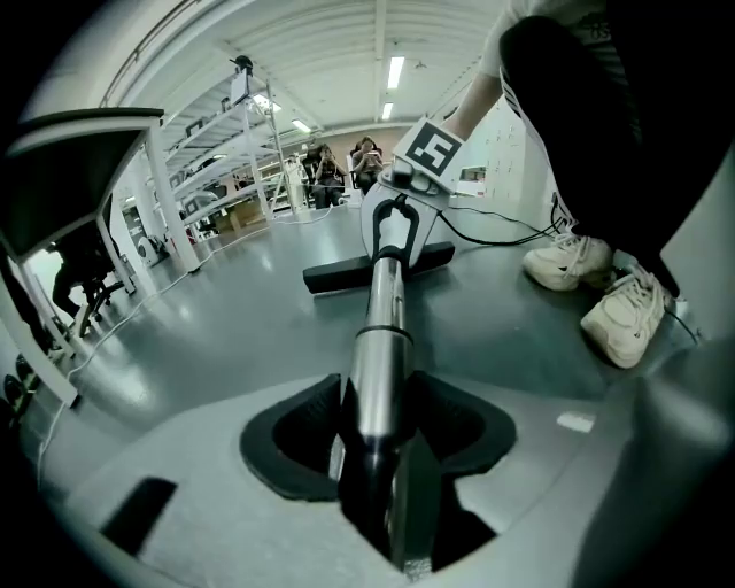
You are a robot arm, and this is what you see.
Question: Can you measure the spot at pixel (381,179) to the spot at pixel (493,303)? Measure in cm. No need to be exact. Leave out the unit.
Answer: 25

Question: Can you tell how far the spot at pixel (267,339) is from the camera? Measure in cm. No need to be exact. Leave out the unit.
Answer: 23

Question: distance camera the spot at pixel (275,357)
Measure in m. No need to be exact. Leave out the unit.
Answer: 0.20

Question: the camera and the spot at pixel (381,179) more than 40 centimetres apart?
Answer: Nope

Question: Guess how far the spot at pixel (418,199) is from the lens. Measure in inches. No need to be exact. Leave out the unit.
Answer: 9

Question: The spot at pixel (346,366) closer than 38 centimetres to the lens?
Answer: Yep

